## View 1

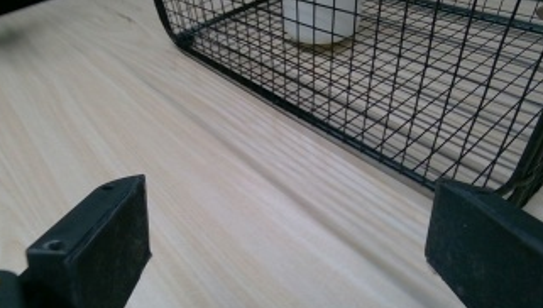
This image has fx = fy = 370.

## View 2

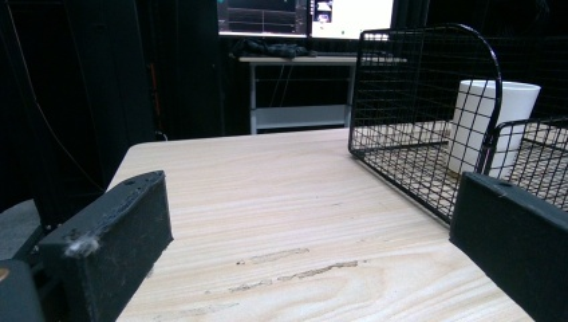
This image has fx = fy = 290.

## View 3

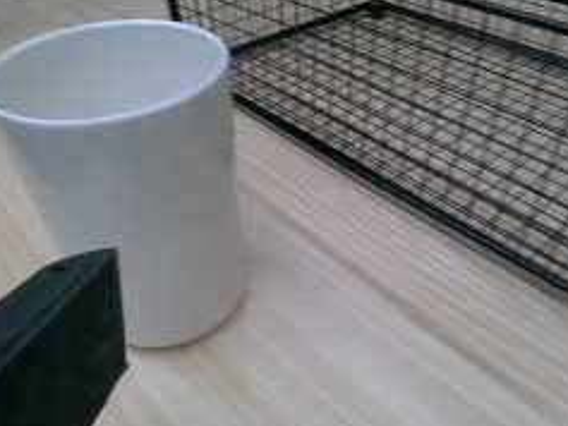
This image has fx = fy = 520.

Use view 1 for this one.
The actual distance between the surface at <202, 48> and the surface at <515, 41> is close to 261 millimeters.
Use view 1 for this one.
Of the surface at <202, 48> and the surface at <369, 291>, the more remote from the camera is the surface at <202, 48>.
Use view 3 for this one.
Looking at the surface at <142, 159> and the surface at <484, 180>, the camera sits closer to the surface at <142, 159>.
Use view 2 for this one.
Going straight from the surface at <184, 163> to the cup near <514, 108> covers 385 millimeters.
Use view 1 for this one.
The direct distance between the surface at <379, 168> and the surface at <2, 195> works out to 236 millimeters.
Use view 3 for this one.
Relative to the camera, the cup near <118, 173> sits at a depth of 144 millimeters.
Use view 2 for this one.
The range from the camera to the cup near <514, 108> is 291 millimeters.
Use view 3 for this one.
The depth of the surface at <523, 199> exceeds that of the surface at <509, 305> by 47 millimeters.
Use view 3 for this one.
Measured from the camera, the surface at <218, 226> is 178 millimeters away.
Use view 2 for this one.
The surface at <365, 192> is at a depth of 319 millimeters.
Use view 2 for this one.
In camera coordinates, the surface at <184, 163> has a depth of 392 millimeters.
